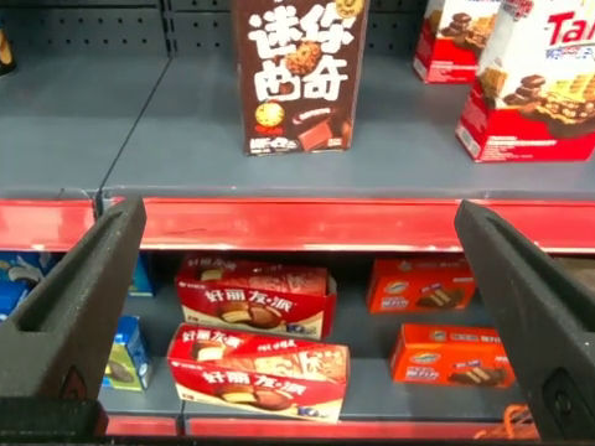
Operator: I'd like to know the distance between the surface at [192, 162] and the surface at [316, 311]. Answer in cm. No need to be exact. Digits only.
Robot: 37
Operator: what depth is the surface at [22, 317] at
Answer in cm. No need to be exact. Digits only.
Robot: 7
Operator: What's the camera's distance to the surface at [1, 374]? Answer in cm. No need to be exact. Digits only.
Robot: 6
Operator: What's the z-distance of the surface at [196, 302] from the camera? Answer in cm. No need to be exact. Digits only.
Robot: 64
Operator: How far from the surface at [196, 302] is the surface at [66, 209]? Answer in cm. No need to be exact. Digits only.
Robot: 37
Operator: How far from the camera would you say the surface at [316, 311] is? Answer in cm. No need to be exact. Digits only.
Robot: 62
